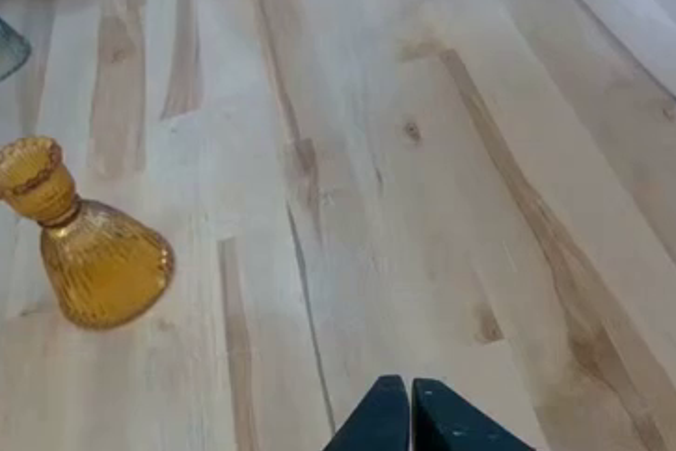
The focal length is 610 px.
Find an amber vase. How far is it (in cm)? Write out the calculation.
Pixel: (107, 256)
Edges: (25, 138), (139, 314)
Apparent span = √((139 - 25)² + (314 - 138)²) = 210 px
Real span ≈ 10.1 cm
Distance from the camera = focal length · real span / apparent span = 610 · 10.1 / 210 = 29.3 cm
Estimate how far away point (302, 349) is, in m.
0.297
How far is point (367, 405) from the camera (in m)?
0.094
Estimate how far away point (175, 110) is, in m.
0.426
